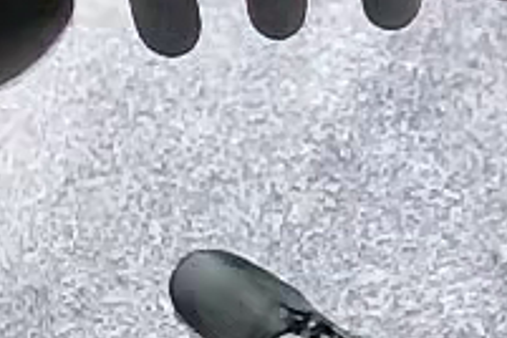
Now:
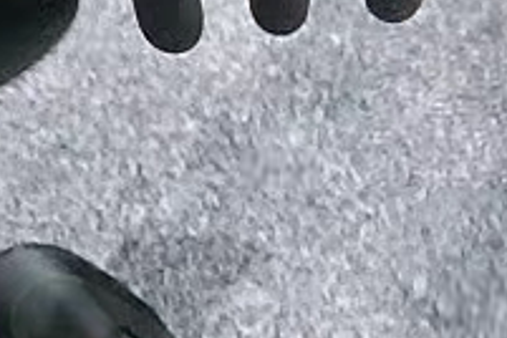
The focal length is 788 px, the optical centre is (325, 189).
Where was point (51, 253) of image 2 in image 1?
[220, 255]
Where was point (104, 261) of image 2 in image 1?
[257, 258]
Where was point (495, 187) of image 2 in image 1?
out of view
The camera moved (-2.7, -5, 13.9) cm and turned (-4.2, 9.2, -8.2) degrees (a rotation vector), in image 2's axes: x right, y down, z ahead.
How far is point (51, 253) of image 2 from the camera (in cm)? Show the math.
Same point in image 1: (220, 255)
Lens distortion: small
With the camera's turn undone = (220, 255) rotated by (4.2, -9.2, 8.2) degrees = (84, 173)
Shift in y = 173 - 253 = -80 px
Pixels from centre = 173 - 189 = -16 px
Depth = (focal length * move down - pixels from centre * move ahead) / shift = (788 * (-5) - (-16) * 13.9) / (-80) = (-3940 - (-222.4)) / (-80) = -3717.6 / (-80) = 46.5 cm
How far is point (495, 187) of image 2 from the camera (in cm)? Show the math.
Same point in image 1: out of view, so can't triangulate
Depth ~ 56.5 cm
